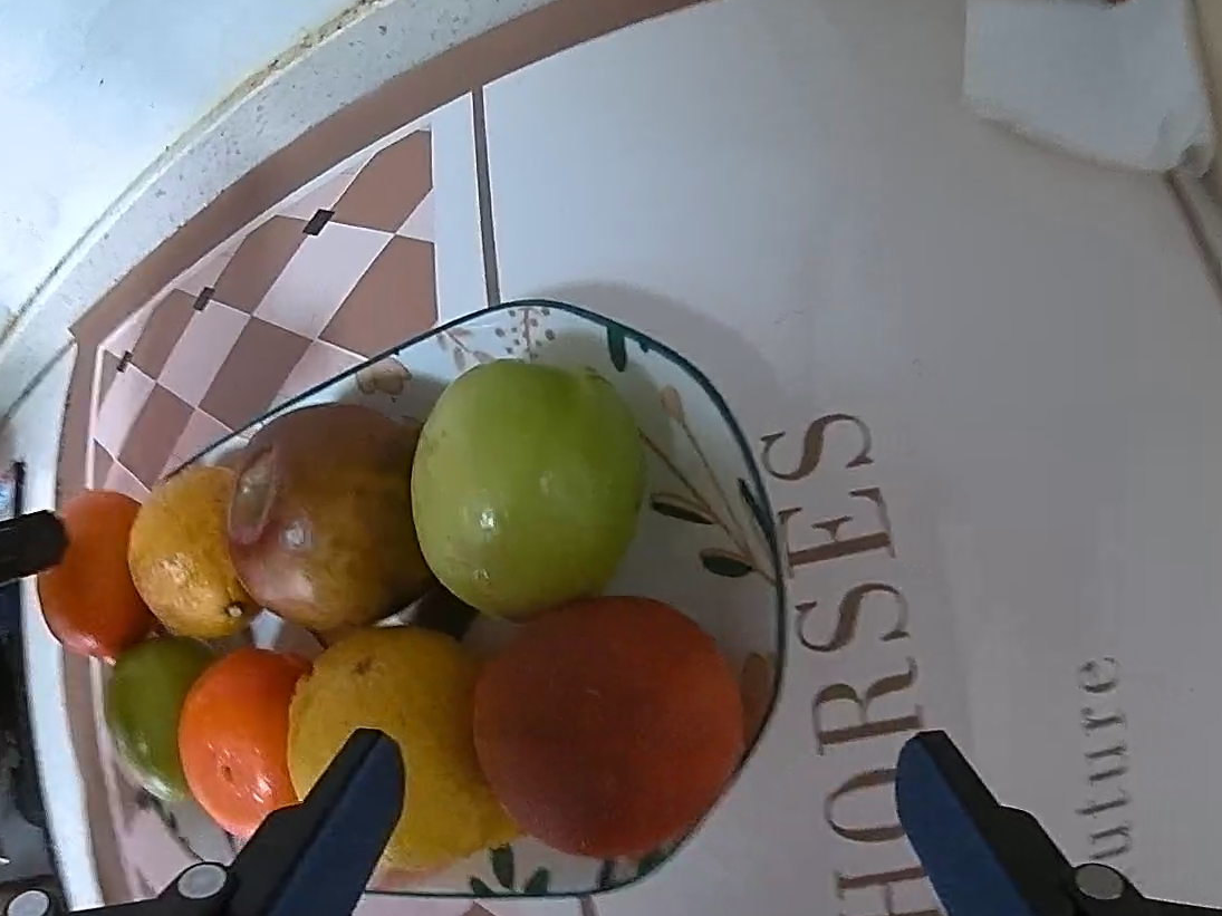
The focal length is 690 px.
Width-wise, the green apple @ (530, 464) comes in at 0.05 metres.
The depth of the lemon @ (183, 570) is 0.18 metres.
